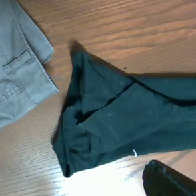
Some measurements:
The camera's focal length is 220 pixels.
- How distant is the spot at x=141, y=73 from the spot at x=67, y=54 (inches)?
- about 5.1 in
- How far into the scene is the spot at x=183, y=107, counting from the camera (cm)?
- about 38.6 cm
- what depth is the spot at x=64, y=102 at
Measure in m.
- about 0.356 m
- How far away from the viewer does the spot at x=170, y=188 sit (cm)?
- about 8.1 cm
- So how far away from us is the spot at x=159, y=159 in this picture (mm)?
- about 393 mm
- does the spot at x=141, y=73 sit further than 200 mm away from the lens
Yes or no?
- yes
